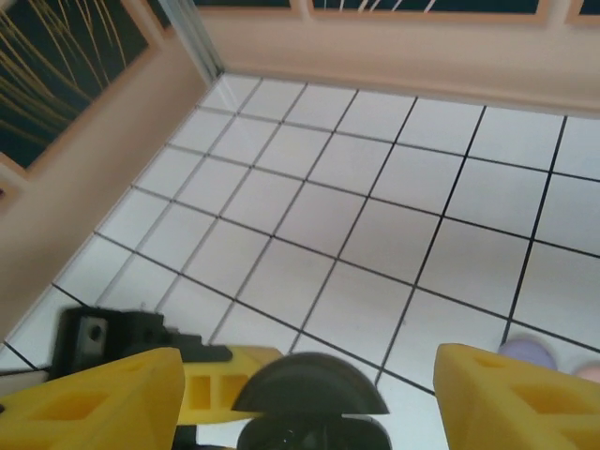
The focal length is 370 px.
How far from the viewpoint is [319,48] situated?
0.637 meters

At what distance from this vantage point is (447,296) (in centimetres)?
40.7

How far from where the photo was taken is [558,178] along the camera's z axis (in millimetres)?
442

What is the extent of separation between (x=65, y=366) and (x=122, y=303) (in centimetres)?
42.2

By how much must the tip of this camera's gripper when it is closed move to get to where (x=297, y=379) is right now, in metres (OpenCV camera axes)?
(-0.003, 0.009, 0.013)

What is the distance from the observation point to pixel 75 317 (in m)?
0.144

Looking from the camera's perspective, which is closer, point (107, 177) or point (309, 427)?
point (309, 427)

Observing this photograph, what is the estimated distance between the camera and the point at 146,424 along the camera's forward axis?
0.075 m

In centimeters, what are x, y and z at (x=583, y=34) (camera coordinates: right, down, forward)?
(33.4, -22.9, 43.2)

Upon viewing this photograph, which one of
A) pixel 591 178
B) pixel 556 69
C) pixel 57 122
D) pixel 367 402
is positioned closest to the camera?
pixel 367 402

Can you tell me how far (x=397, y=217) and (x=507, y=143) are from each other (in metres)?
0.181

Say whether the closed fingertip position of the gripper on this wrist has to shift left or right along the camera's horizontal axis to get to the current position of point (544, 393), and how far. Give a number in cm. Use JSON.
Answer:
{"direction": "right", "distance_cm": 4.5}

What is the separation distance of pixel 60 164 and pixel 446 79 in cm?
63.3

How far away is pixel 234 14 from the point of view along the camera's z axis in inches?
26.20

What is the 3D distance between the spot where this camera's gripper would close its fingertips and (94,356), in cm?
9.9

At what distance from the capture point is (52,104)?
0.569 m

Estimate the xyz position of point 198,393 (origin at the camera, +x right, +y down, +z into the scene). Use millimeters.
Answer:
(-35, 56, 126)

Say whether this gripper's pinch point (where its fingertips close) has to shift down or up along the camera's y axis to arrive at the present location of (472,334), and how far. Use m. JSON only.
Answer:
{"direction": "down", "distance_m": 0.075}

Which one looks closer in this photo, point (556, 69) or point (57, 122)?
point (556, 69)

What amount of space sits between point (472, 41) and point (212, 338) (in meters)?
0.523

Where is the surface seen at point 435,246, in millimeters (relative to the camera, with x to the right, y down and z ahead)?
(162, 21, 442)

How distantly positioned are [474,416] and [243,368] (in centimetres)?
7.8

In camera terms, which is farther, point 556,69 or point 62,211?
point 62,211

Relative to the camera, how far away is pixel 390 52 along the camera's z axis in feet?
1.889

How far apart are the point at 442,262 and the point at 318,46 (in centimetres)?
43.0

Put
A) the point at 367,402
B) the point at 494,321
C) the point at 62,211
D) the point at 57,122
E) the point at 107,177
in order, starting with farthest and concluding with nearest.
the point at 107,177, the point at 62,211, the point at 57,122, the point at 494,321, the point at 367,402

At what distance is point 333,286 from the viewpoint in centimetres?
45.0
